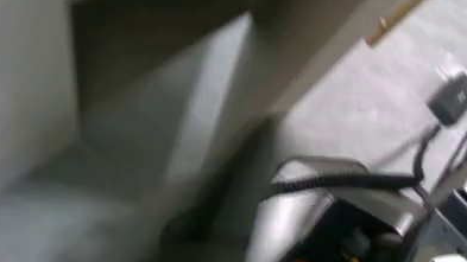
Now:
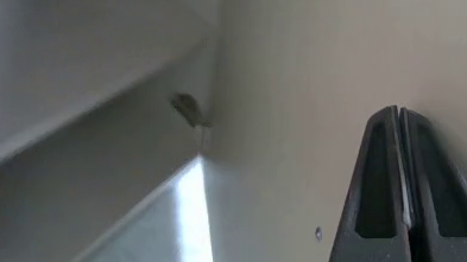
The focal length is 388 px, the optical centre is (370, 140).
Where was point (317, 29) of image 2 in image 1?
out of view
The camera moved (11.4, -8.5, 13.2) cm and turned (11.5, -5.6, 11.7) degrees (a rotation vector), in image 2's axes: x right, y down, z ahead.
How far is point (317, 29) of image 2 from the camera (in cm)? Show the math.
Same point in image 1: out of view, so can't triangulate
Depth ≈ 21.8 cm
